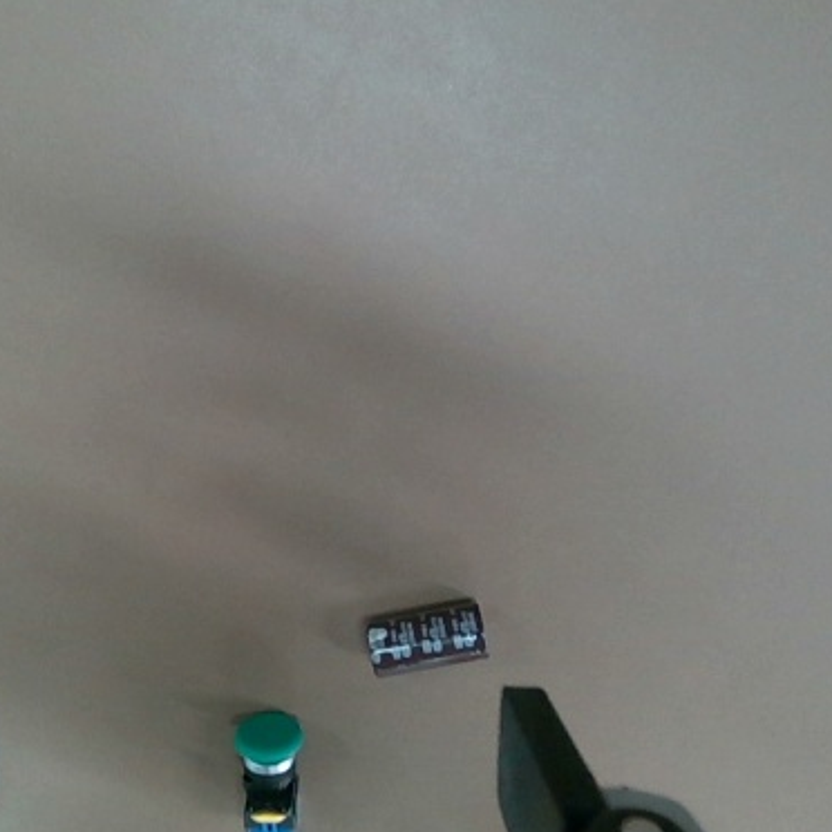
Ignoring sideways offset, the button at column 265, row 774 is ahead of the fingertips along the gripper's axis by 28.6 cm.
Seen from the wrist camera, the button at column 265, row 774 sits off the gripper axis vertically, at 18.2 cm down.
